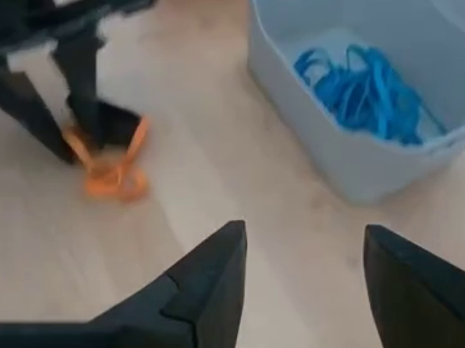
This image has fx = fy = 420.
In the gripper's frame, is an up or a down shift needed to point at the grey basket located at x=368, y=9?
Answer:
Up.
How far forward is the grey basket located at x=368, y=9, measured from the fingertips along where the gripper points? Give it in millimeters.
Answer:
Roughly 321 mm.
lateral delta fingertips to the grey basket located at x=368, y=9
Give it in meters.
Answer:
0.080 m to the right.
